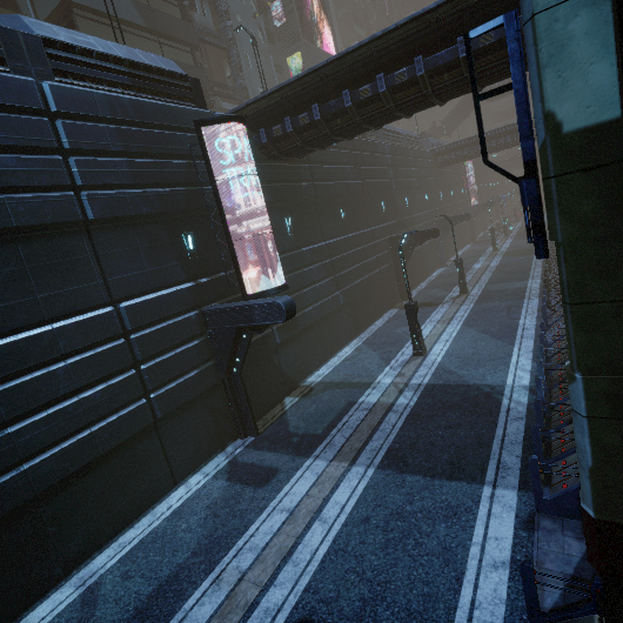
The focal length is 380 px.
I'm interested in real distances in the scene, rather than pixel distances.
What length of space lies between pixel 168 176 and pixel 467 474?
40.8 feet

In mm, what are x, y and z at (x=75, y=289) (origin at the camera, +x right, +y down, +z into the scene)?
(-6188, -599, 10120)

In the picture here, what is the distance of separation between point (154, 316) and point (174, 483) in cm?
535

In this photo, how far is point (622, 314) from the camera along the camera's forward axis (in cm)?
502

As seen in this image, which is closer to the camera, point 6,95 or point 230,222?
point 6,95

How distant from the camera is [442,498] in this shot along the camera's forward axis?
8.80 metres

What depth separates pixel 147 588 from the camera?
8603 mm

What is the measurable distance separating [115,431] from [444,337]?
14650 mm

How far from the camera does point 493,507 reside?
323 inches

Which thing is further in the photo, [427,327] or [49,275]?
[427,327]

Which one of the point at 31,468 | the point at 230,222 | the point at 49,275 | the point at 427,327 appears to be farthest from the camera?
the point at 427,327

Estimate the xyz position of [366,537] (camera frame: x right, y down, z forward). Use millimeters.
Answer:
(1205, 4904, 8335)

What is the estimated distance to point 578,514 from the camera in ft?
24.0

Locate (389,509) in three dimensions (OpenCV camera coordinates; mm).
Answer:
(1845, 4614, 8919)

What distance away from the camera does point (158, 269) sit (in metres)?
12.1

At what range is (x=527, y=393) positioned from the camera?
1209 cm

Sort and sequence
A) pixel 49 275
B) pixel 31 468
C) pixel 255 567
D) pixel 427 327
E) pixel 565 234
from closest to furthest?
pixel 565 234, pixel 255 567, pixel 31 468, pixel 49 275, pixel 427 327

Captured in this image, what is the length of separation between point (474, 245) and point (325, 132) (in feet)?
131

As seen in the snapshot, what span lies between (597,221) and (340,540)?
7.87 metres

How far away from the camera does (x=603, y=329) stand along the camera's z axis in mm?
5192

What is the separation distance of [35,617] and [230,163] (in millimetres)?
14236

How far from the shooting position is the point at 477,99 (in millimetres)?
5374

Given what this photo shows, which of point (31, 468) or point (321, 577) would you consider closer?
point (321, 577)
